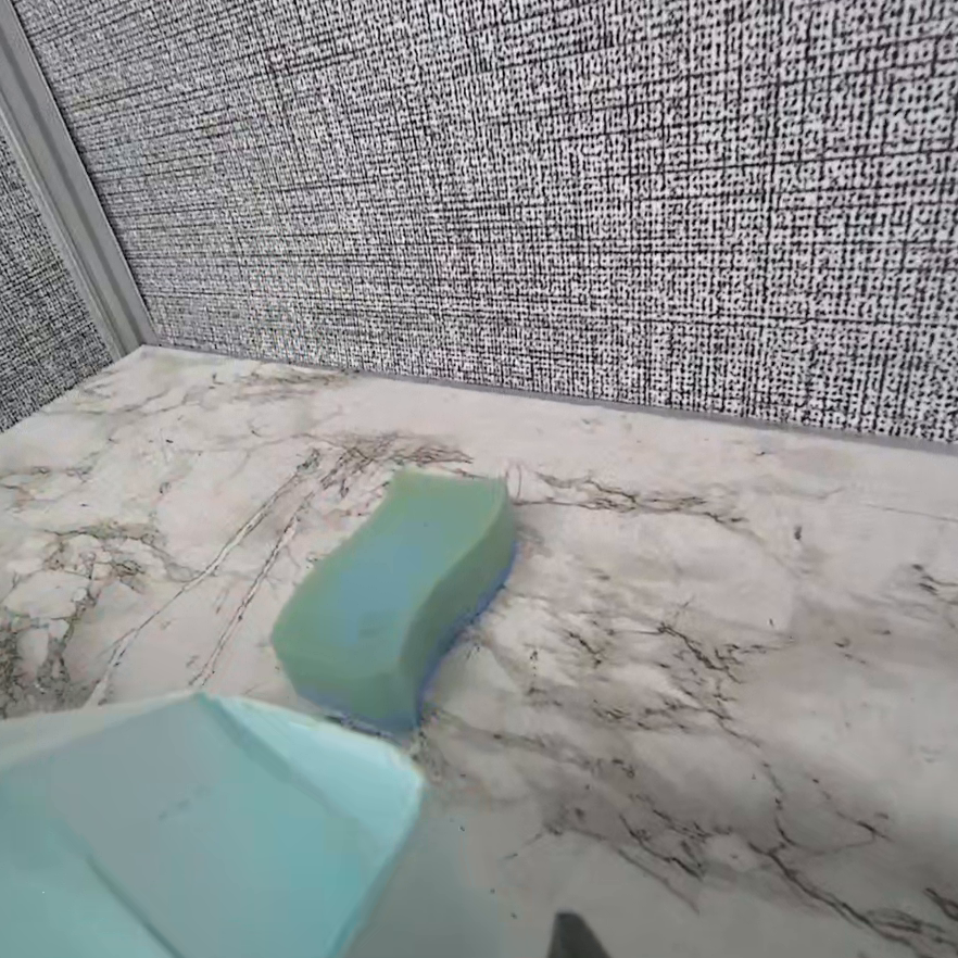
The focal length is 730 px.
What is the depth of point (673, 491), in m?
0.331
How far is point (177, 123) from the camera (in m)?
0.561
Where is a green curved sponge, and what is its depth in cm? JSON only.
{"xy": [402, 591], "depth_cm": 27.9}
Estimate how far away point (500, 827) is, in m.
0.231
